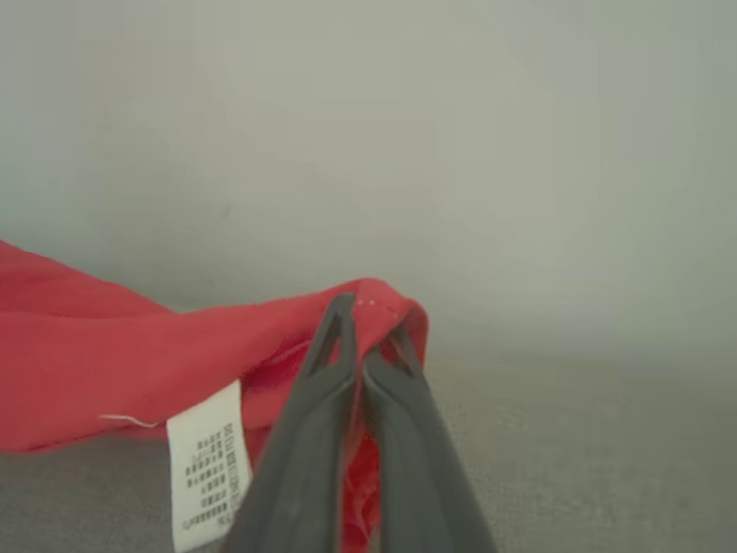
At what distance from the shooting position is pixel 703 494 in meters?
0.230

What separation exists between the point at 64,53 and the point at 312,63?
0.617 feet

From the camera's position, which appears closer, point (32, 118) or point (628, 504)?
point (628, 504)

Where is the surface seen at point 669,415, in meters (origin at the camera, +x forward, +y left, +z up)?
(0.275, -0.186, -0.086)

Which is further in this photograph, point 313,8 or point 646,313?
point 646,313

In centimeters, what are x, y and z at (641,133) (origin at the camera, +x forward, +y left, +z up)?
(30.3, -18.0, 9.5)

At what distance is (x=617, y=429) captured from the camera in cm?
26.0

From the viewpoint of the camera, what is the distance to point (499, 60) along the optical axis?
0.964 feet

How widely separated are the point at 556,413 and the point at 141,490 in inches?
8.73

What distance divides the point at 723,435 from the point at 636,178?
0.176 metres

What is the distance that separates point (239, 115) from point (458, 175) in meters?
0.167

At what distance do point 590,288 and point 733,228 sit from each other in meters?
0.107

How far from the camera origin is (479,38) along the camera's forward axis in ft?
0.948

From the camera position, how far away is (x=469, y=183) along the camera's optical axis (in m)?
0.344

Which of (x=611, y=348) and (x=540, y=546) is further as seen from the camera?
(x=611, y=348)

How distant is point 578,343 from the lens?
0.412 m

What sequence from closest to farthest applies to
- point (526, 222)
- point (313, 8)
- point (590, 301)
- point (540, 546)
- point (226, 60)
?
point (540, 546) < point (313, 8) < point (226, 60) < point (526, 222) < point (590, 301)

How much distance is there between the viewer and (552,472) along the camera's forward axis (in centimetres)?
23.2

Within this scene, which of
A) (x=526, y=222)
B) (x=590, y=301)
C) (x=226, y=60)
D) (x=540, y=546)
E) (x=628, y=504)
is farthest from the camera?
(x=590, y=301)

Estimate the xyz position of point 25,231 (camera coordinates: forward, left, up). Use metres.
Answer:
(0.453, 0.337, 0.044)

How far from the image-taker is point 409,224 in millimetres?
373

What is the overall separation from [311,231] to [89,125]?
0.638 ft

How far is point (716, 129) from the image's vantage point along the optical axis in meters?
0.292
